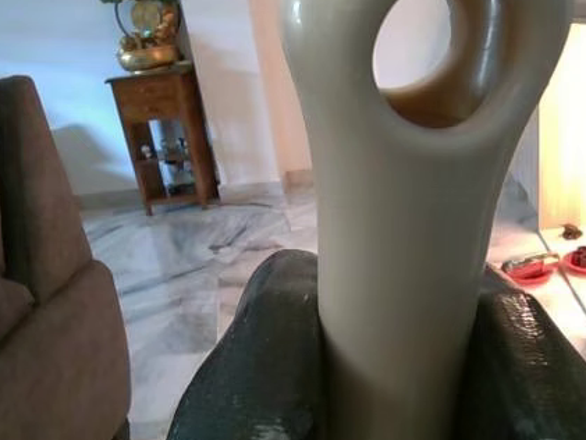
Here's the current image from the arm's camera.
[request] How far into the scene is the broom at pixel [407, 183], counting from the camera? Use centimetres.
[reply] about 5.8 centimetres
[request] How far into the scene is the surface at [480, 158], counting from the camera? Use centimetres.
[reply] about 5.9 centimetres
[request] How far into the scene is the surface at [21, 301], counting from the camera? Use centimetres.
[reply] about 93.2 centimetres
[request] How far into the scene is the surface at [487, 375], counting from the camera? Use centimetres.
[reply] about 6.3 centimetres
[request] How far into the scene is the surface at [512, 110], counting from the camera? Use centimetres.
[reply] about 6.0 centimetres
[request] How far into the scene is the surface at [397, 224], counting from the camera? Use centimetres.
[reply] about 5.9 centimetres
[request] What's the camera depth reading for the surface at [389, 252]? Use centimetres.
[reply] about 6.1 centimetres
